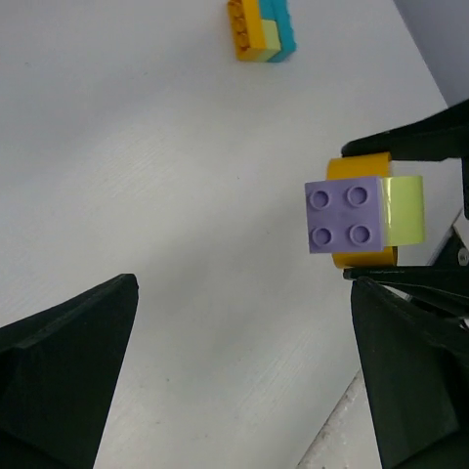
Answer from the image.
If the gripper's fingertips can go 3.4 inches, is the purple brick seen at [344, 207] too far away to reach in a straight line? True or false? false
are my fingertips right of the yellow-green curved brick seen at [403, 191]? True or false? false
